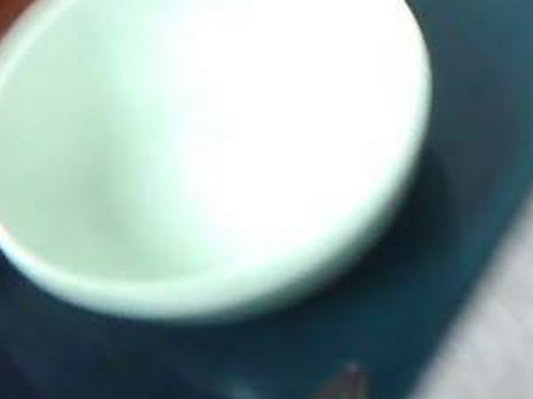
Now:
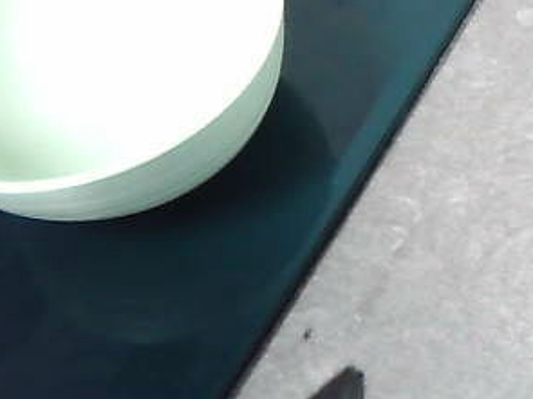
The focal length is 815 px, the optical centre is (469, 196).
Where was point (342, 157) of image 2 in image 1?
[475, 230]
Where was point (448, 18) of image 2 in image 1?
out of view
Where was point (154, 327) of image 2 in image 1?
out of view
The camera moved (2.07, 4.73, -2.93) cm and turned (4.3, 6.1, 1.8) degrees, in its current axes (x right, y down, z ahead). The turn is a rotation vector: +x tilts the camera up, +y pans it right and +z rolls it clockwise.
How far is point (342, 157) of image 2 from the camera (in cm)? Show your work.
In image 1: (475, 230)
Lens distortion: small
Without the rotation = (475, 230) rotated by (-4.3, -6.1, -1.8) degrees = (390, 293)
Disparity in y = 293 − 157 = 136 px
Pixels from centre = 293 − 196 = 97 px
Depth = (focal length × move down − pixels from centre × move ahead) ÷ disparity = (815 × 4.73 − 97 × (-2.93)) ÷ 136 = (3854.95 − (-284.21)) ÷ 136 = 4139.16 ÷ 136 = 30.4 cm
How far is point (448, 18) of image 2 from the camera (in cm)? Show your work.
In image 1: out of view, so can't triangulate
Depth ≈ 33.6 cm
